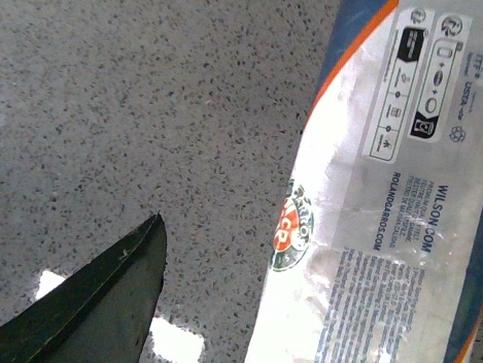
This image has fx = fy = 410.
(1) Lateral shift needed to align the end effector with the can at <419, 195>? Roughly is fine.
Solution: Right: 3 centimeters.
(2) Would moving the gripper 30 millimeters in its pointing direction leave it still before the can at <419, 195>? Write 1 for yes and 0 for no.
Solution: 0
